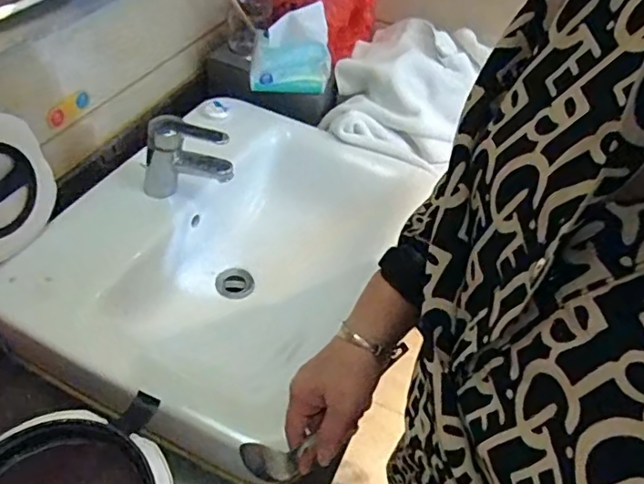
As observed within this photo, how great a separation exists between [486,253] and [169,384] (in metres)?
0.469

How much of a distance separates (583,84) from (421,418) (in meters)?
0.193

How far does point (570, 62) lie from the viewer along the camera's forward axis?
0.235 meters

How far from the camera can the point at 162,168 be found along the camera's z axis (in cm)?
76.4

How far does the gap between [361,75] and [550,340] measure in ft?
2.696

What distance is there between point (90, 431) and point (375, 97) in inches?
28.43

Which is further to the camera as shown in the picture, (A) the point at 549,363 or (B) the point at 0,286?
(B) the point at 0,286

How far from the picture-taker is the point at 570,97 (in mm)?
228

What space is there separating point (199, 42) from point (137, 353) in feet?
1.884

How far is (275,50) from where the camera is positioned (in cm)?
89.7

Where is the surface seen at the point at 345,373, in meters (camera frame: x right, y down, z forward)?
(0.019, 0.108, 0.458)

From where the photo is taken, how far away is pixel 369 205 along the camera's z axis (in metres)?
0.858

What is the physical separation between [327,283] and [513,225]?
0.538m

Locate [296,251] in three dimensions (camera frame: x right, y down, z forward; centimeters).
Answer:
(-3.9, 1.4, 84.2)

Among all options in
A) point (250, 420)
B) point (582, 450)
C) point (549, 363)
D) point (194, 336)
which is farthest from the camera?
point (194, 336)

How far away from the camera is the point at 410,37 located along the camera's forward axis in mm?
965

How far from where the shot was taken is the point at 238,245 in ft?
2.832

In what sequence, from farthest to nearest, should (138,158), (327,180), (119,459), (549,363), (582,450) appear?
(327,180)
(138,158)
(119,459)
(549,363)
(582,450)

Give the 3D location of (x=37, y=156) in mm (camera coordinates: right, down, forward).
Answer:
(-350, -105, 673)

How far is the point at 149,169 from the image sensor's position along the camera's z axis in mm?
762

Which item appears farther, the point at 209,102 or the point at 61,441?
the point at 209,102

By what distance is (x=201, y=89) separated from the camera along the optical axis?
0.999m

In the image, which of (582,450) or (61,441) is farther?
(61,441)
